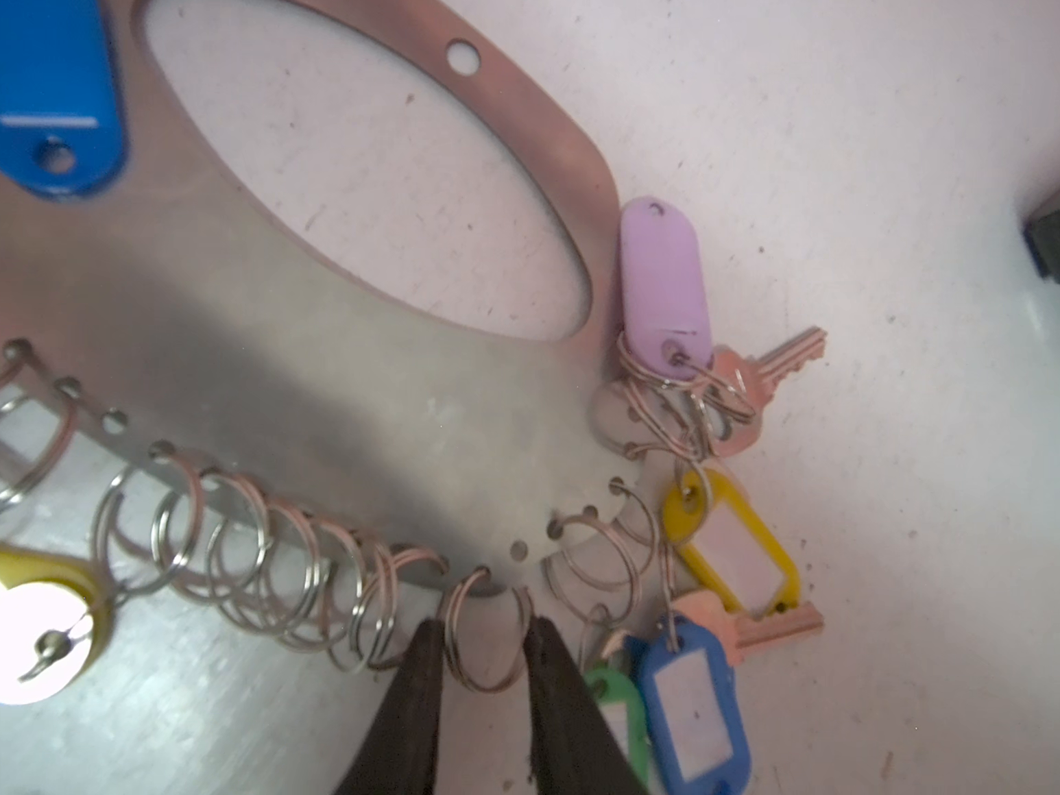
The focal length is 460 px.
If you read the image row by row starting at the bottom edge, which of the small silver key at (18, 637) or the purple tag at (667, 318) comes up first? the small silver key
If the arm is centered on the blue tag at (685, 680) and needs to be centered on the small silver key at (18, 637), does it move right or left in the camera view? left
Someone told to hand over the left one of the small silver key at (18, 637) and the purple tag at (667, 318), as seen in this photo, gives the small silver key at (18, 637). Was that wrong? no
